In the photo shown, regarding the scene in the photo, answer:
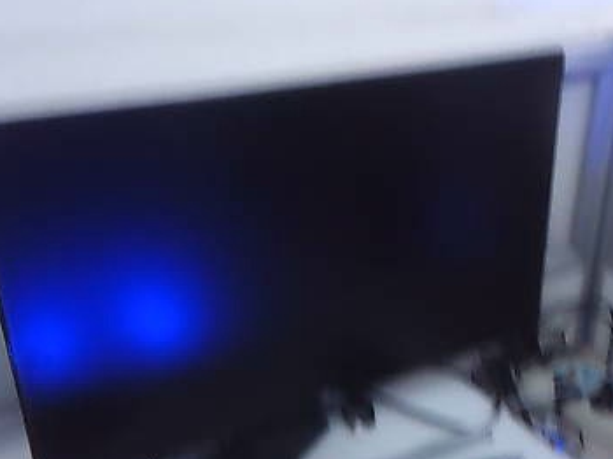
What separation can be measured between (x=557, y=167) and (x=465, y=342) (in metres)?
0.296

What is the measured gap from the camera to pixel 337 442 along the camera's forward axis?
2.806ft

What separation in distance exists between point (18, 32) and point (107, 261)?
0.211 meters

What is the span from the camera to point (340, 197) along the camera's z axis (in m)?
0.704

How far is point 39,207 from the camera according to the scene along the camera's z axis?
59.1 centimetres

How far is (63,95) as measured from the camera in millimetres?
717

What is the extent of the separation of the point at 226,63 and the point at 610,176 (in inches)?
20.69

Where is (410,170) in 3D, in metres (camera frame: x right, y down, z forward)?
(0.096, -0.054, 0.728)

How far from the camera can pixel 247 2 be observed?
2.501 ft

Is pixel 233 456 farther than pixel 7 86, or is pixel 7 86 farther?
pixel 233 456

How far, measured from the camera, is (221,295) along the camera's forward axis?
0.686 meters

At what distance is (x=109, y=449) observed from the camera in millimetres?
691

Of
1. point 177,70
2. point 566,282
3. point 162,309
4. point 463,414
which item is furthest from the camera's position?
point 566,282

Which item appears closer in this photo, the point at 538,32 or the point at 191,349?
the point at 191,349

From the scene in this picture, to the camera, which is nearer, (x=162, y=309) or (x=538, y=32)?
(x=162, y=309)

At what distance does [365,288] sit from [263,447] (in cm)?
20.2

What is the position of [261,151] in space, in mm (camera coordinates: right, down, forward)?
(-36, -63, 654)

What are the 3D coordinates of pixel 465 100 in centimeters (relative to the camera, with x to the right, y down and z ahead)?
(14.6, -11.9, 72.8)

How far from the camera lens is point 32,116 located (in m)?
0.568

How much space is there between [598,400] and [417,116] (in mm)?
459

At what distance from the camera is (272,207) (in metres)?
0.676

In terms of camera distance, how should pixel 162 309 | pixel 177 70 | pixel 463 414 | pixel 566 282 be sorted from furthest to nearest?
1. pixel 566 282
2. pixel 463 414
3. pixel 177 70
4. pixel 162 309

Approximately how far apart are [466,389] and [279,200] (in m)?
0.402
